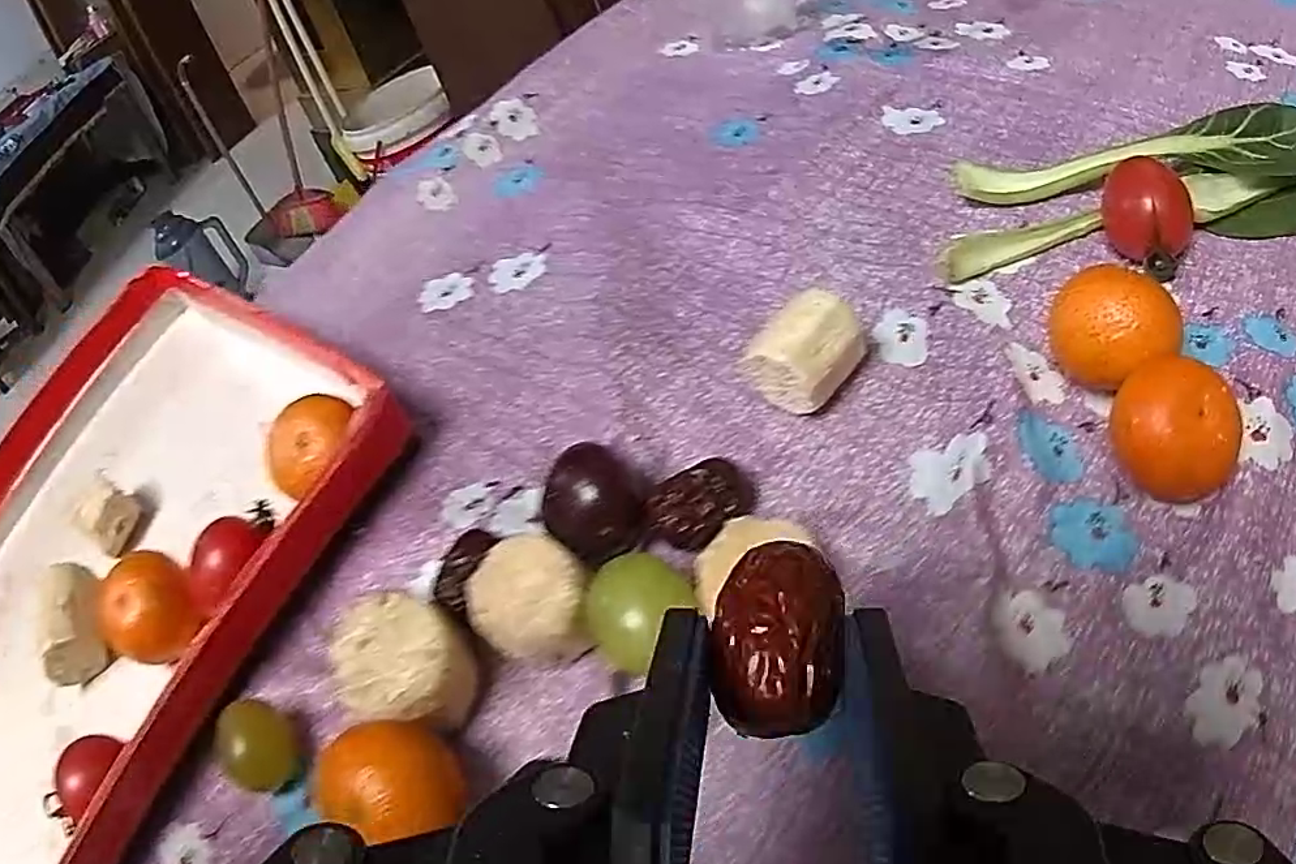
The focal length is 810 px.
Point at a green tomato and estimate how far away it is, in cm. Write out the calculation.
Location: (634, 592)
Edge pixels: (600, 650), (664, 562)
Size in the image = sqrt((664 - 600)**2 + (650 - 562)**2) = 109 px
Real size ~ 2.4 cm
Distance from the camera = focal length * real size / size in the image = 810 * 2.4 / 109 = 17.8 cm
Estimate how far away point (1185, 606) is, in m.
0.161
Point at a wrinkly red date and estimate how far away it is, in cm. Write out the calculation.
Location: (780, 604)
Edge pixels: (712, 638), (843, 641)
Size in the image = sqrt((843 - 712)**2 + (641 - 638)**2) = 131 px
Real size ~ 1.9 cm
Distance from the camera = focal length * real size / size in the image = 810 * 1.9 / 131 = 11.7 cm
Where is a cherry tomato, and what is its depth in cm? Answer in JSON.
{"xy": [1149, 215], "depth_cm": 21.6}
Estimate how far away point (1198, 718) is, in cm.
14.4
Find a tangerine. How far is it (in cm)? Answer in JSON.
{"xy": [1178, 416], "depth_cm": 16.6}
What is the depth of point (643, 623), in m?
0.167
